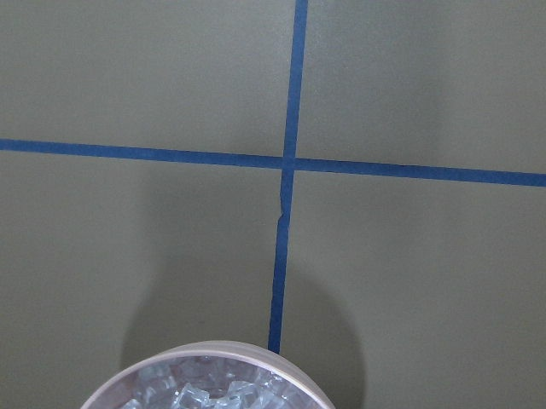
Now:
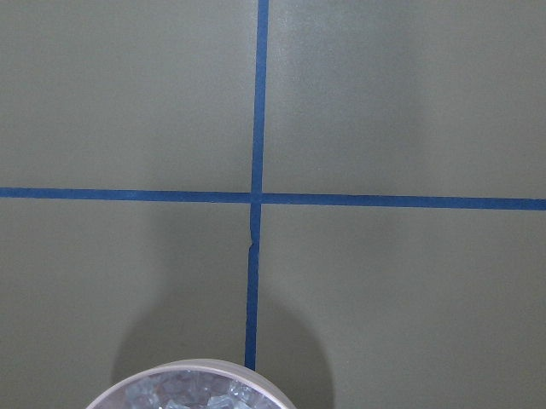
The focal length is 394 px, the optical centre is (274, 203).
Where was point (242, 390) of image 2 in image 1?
[269, 379]
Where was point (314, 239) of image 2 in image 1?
[352, 213]
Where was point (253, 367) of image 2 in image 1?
[277, 350]
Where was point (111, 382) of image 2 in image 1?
[121, 360]
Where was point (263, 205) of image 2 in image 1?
[296, 172]
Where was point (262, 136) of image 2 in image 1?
[298, 93]
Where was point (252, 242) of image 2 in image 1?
[281, 213]
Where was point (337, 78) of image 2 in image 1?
[389, 28]
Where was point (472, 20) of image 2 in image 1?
out of view
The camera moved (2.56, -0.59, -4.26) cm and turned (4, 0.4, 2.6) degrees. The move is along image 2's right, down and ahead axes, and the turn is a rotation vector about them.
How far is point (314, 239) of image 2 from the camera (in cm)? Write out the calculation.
Match in image 1: (352, 213)
Lens distortion: small
Corrected for the turn = (352, 213) rotated by (-4, -0.4, -2.6) degrees = (350, 237)
Shift in x = 350 - 314 = 36 px
Pixels from centre = 350 - 274 = 76 px
Depth = (focal length * move right - pixels from centre * move ahead) / shift = (394 * 2.56 - 76 * (-4.26)) / 36 = (1008.64 - (-323.76)) / 36 = 1332.4 / 36 = 37.0 cm
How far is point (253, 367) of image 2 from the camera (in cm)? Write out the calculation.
Match in image 1: (277, 350)
Lens distortion: small
Corrected for the turn = (277, 350) rotated by (-4, -0.4, -2.6) degrees = (282, 382)
Shift in x = 282 - 253 = 29 px
Pixels from centre = 282 - 274 = 8 px
Depth = (focal length * move right - pixels from centre * move ahead) / shift = (394 * 2.56 - 8 * (-4.26)) / 29 = (1008.64 - (-34.08)) / 29 = 1042.72 / 29 = 36.0 cm
